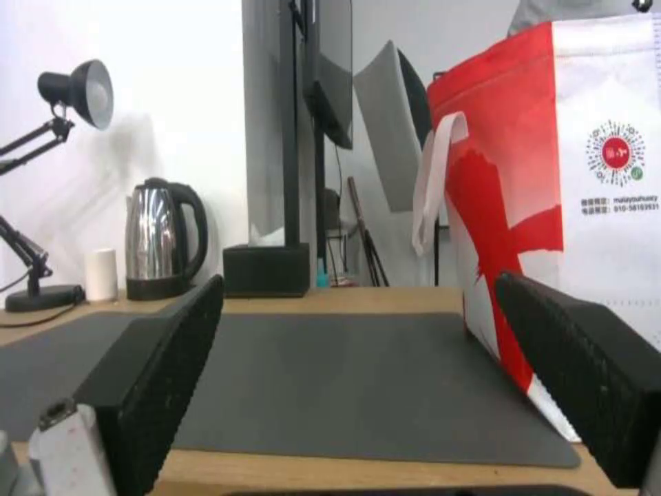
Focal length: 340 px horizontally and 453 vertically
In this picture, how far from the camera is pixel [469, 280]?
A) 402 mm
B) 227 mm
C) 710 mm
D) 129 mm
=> A
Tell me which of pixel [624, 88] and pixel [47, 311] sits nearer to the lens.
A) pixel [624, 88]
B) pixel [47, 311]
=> A
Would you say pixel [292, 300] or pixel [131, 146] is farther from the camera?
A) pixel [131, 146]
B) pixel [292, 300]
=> A
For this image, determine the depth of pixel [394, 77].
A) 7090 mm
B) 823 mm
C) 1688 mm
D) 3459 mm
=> C
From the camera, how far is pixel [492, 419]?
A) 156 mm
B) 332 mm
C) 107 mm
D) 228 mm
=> B
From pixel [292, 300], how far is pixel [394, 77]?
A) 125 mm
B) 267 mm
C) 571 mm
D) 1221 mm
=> D
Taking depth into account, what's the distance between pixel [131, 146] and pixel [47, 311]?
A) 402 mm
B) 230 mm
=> A
